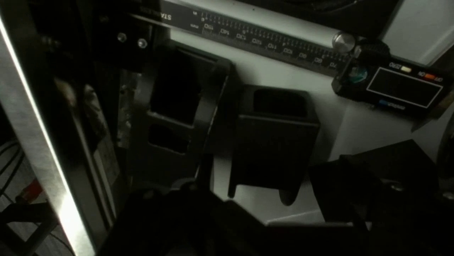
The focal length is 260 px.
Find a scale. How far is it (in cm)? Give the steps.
Pixel: (174, 14)
Edges: (230, 45), (238, 20)
Span in pixels = √((238 - 230)² + (45 - 20)²) = 26 px
Actual span ≈ 1.5 cm
Depth = focal length × actual span / span in pixels = 260 × 1.5 / 26 = 15.0 cm
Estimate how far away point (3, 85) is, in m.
0.114
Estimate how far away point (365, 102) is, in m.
0.165
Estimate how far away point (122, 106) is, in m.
0.181
